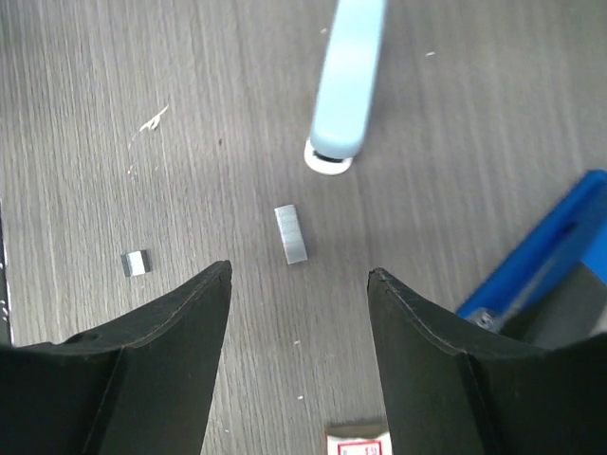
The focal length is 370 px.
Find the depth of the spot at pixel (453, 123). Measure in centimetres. Somewhere near 24.5 centimetres.
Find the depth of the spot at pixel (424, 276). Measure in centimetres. Somewhere near 23.9 centimetres.
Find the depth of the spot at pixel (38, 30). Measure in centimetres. Somewhere near 23.6 centimetres.
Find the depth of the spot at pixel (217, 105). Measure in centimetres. Somewhere near 23.9 centimetres.
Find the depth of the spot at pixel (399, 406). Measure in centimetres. Somewhere near 9.8 centimetres.
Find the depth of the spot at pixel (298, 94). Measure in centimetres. Somewhere near 24.1 centimetres.
